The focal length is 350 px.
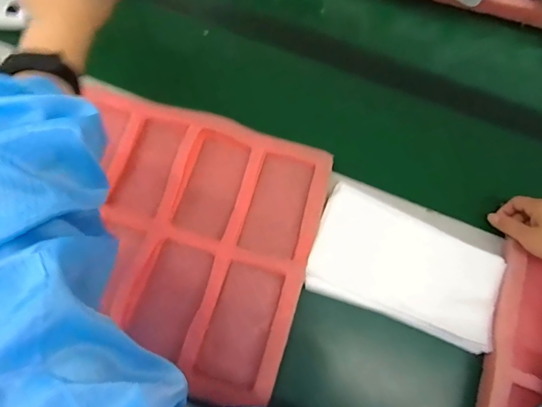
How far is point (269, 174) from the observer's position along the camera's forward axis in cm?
47.7

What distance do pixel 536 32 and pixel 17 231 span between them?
31.21 inches

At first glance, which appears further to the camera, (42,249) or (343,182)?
(343,182)

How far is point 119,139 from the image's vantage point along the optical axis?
0.490 m

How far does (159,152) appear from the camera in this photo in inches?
19.31

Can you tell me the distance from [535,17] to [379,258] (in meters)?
0.505

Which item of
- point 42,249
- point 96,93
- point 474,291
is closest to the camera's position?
point 42,249

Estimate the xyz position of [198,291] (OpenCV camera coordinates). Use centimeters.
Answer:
(-8.8, 10.7, 43.3)

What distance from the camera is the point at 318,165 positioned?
0.481 meters

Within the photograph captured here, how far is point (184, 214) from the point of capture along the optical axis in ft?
1.497

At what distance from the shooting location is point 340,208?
18.57 inches

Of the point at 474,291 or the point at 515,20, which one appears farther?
the point at 515,20

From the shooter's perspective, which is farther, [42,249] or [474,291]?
[474,291]

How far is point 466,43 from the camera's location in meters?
0.623

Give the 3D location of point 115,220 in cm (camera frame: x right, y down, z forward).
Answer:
(-19.9, 2.2, 45.4)

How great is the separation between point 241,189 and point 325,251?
0.135 meters

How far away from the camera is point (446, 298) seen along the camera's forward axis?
1.456ft

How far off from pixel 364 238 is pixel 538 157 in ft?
1.293

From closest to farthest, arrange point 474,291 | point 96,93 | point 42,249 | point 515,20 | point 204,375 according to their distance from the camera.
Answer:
point 42,249
point 204,375
point 474,291
point 96,93
point 515,20

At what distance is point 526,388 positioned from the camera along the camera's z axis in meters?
0.391

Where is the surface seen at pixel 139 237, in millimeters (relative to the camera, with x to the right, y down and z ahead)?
(-166, 42, 446)

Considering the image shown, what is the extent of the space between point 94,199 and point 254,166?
0.231 metres

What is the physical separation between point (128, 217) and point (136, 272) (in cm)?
7.6
